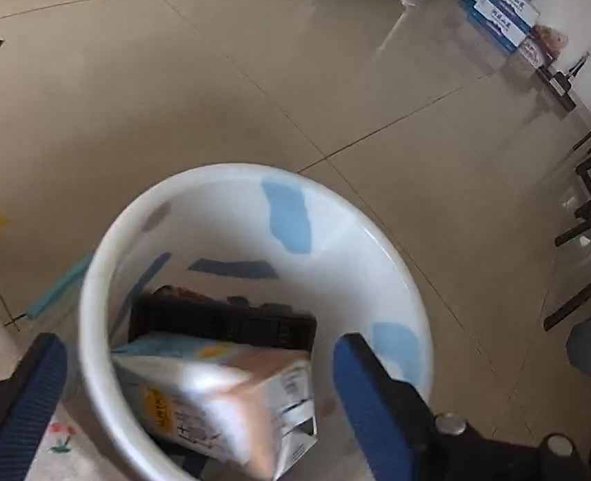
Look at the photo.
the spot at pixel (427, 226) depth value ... 83.8 centimeters
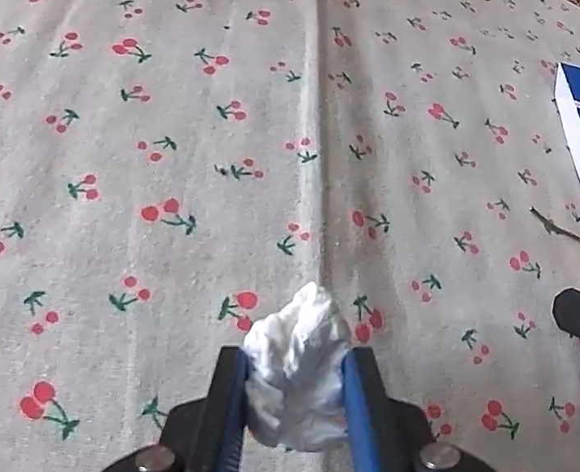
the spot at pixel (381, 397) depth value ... 9.2 centimeters
